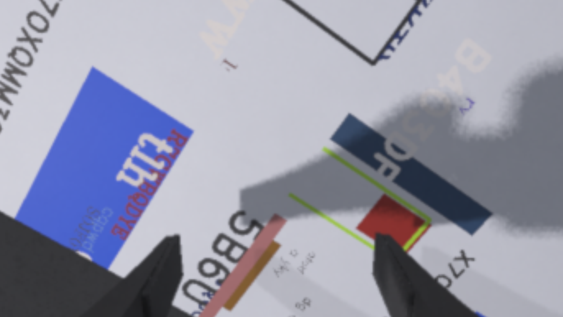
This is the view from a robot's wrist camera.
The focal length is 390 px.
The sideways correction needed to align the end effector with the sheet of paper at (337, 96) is two centimetres to the right.
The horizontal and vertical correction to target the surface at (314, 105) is one centimetre to the right and five centimetres up.
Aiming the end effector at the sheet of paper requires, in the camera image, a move up.
